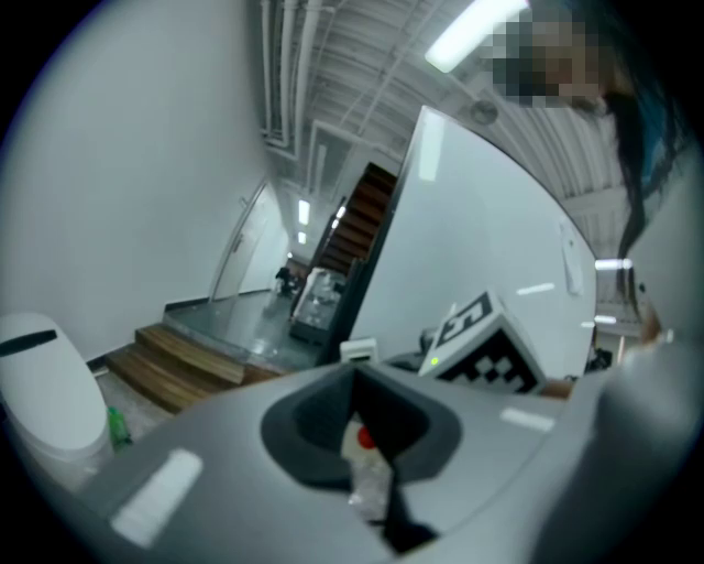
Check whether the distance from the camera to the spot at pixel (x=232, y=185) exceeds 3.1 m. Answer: No.
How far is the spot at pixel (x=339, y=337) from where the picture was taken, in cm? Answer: Around 28.4 cm.
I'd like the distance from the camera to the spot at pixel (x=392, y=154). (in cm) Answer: It's roughly 143.1 cm from the lens.
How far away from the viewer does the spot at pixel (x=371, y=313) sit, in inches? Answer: Depth: 11.8 in.
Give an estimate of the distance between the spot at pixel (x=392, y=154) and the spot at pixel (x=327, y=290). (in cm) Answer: That's roughly 191.2 cm.
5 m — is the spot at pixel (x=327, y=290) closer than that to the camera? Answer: Yes.
